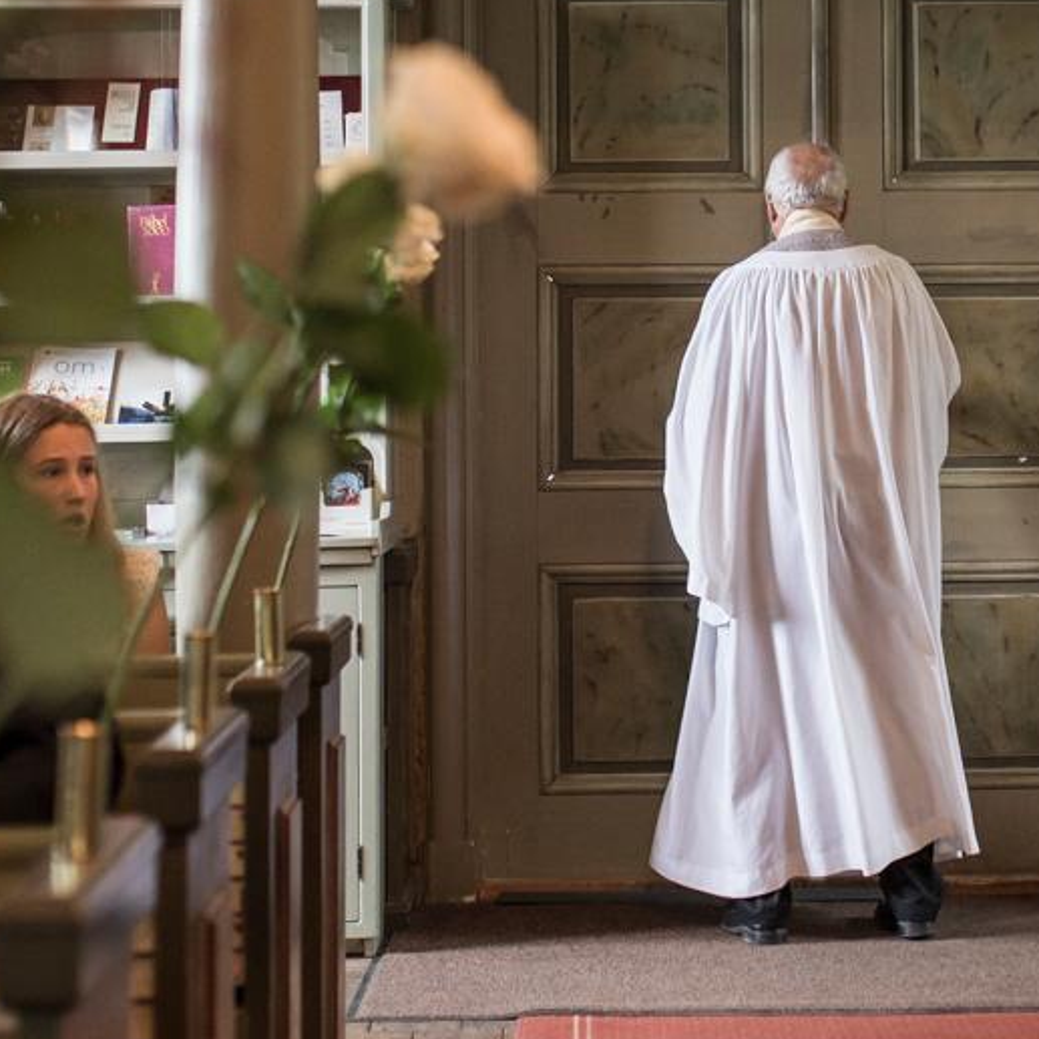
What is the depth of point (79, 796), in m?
1.851
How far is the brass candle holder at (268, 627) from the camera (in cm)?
325.2
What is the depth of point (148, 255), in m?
5.854
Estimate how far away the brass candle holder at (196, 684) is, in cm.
266.8
